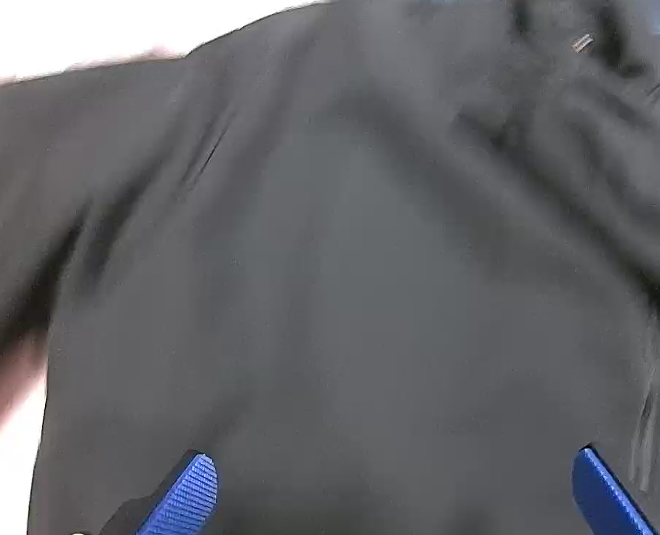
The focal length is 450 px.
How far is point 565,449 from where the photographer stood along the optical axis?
0.171m

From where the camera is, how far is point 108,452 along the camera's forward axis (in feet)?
0.570

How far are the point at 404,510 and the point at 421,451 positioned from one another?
28mm

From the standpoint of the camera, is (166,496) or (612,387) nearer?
(166,496)

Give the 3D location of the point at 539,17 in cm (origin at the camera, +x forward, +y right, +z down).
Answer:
(25.7, 13.8, -18.4)

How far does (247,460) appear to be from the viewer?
6.95 inches

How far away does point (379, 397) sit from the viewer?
189 millimetres

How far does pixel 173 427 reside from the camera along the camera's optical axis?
0.589 feet

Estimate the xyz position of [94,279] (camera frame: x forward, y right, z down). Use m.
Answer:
(0.216, -0.126, 0.002)

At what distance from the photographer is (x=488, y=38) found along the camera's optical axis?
26.0 cm

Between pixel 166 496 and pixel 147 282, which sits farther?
pixel 147 282

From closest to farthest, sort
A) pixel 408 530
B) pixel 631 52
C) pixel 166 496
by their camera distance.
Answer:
pixel 166 496 → pixel 408 530 → pixel 631 52

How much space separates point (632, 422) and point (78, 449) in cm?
26.6

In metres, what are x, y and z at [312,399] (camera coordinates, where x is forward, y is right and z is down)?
(0.189, -0.008, 0.057)

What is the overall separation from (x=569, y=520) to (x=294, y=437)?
0.132 meters

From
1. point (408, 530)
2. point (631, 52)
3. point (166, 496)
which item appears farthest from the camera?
point (631, 52)

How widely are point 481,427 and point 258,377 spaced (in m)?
0.101

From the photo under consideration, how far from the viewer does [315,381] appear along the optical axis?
7.54 inches

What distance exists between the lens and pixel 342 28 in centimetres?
26.5

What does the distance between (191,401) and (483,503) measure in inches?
5.38

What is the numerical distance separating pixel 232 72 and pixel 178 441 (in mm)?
212

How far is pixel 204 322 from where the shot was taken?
0.201m
